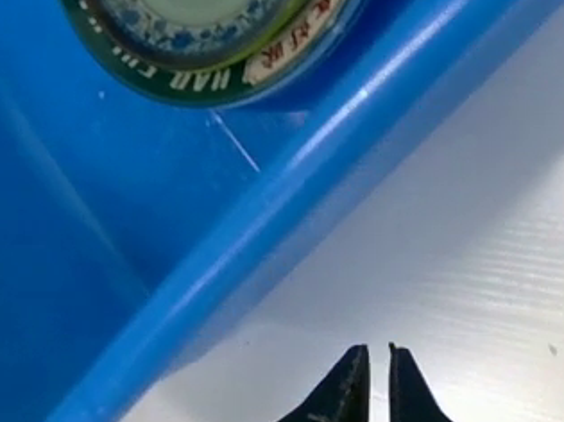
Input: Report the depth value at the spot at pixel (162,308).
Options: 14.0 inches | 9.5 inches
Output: 9.5 inches
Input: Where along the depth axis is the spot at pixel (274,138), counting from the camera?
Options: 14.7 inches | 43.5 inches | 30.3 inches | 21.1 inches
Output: 14.7 inches
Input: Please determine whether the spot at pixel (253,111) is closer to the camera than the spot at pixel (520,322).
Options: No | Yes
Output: No
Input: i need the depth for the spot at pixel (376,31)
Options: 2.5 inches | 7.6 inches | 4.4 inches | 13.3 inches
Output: 13.3 inches
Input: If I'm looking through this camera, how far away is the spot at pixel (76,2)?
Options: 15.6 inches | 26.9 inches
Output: 15.6 inches
